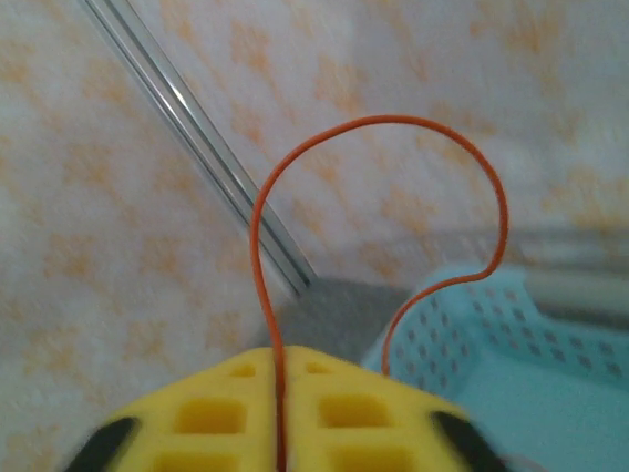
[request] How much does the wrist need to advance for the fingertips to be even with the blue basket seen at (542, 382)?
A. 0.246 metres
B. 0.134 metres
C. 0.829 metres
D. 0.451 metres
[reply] B.
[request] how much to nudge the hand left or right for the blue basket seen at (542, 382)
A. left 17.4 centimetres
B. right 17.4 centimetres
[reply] B.
